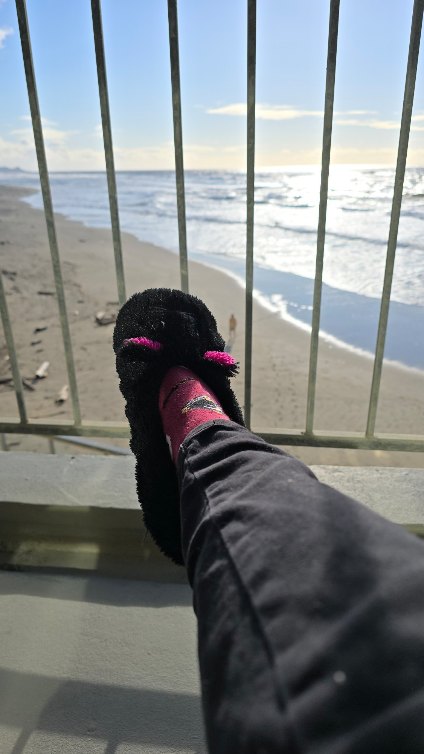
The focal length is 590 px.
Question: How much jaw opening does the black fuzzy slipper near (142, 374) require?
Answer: 11.2 cm

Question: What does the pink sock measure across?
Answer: 8.5 cm

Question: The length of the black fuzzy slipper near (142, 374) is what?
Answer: 25.8 cm

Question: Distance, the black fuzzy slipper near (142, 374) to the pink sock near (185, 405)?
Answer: 7.9 cm

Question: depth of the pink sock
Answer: 51.2 cm

